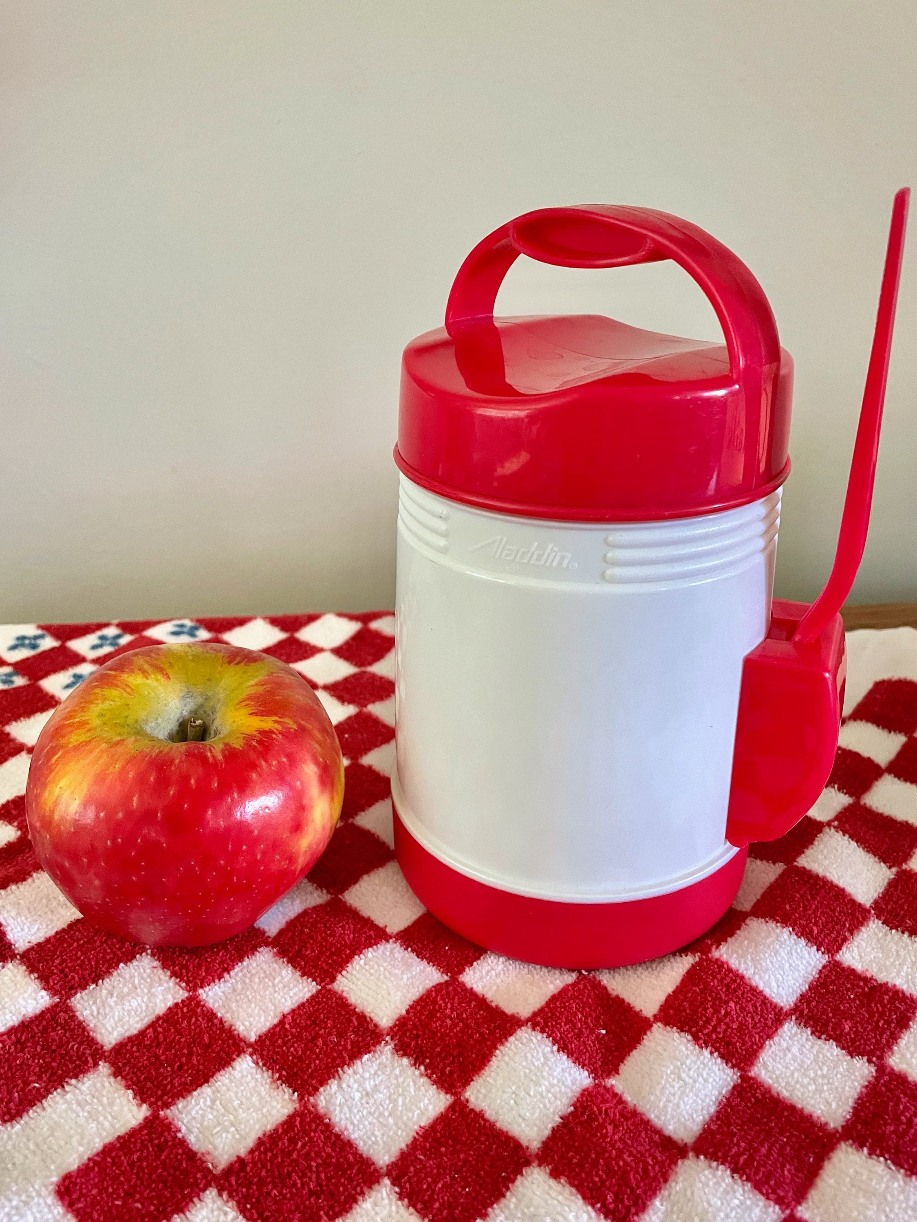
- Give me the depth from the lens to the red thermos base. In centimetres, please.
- approximately 35.7 centimeters
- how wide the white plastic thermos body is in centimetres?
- approximately 9.6 centimeters
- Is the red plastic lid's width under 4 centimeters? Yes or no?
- no
